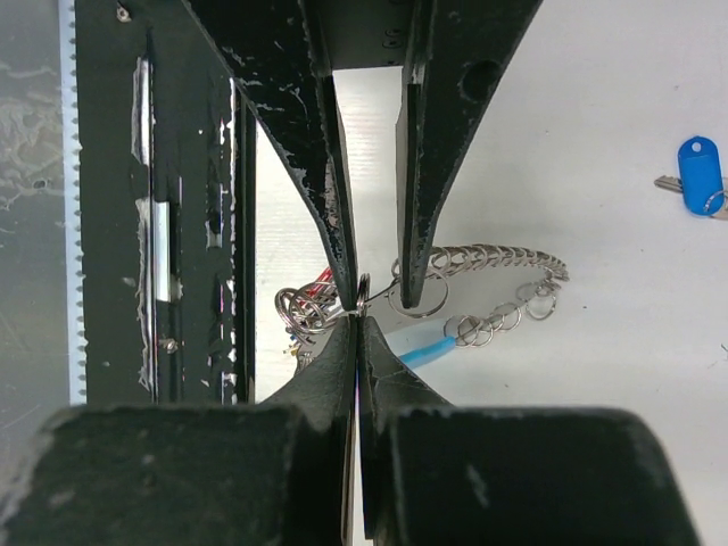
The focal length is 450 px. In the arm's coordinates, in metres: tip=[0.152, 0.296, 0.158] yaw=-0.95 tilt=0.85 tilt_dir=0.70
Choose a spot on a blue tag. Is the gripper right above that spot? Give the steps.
Blue tag: at (698, 162)
Going straight down, the gripper lands at: (380, 290)
Error right in the picture ≈ 0.195 m
Error up in the picture ≈ 0.080 m
Picture right, in the arm's axes = (cos(yaw), sin(yaw)) = (cos(-0.95), sin(-0.95)) = (0.582, -0.813)
Picture up, in the arm's axes = (-sin(yaw), cos(yaw)) = (0.813, 0.582)
Move = error right × picture right + error up × picture up = 0.195 × (0.582, -0.813) + 0.080 × (0.813, 0.582) = (0.179, -0.112) m
Goal = tip + move = (0.152, 0.296) + (0.179, -0.112) = (0.331, 0.184) m
Length of the move = √(0.179² + (-0.112)²) = 0.211 m
Lined up (within 0.02 m)? 0.211 ≥ 0.02, so no
